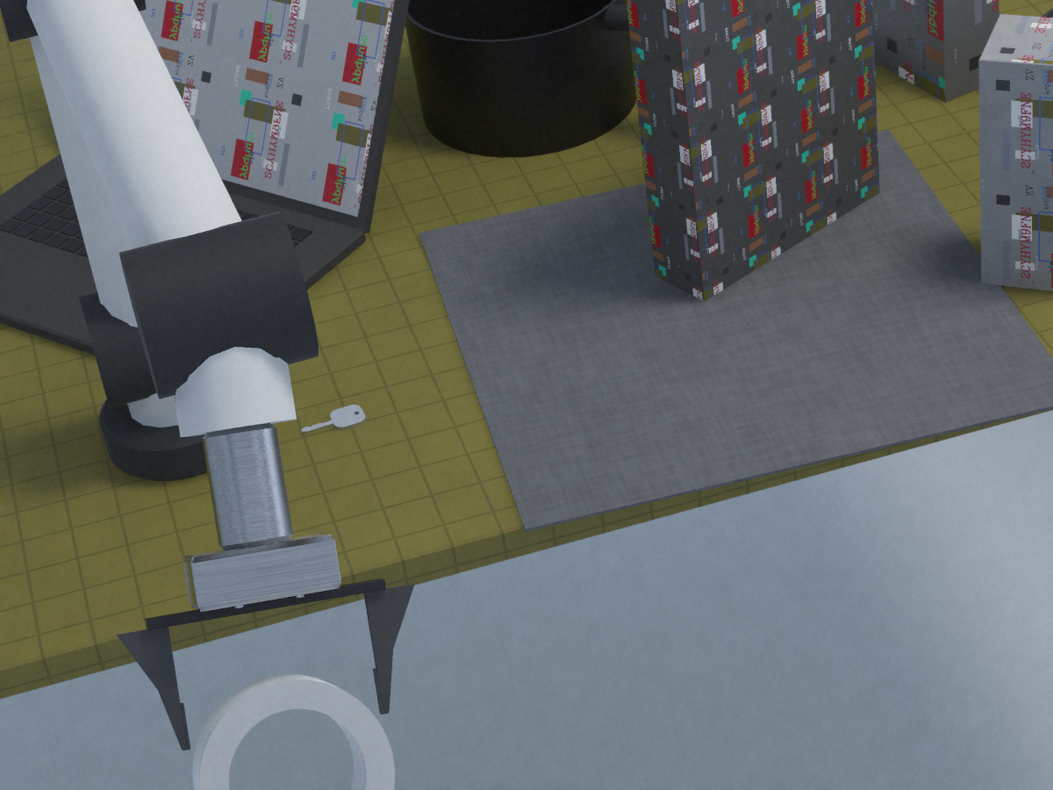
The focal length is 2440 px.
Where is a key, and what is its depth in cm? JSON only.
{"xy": [340, 420], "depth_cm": 182.3}
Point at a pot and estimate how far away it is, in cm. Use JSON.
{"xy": [520, 75], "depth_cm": 206.0}
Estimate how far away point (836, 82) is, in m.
1.898
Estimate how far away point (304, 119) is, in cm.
204.6
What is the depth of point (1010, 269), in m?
1.851
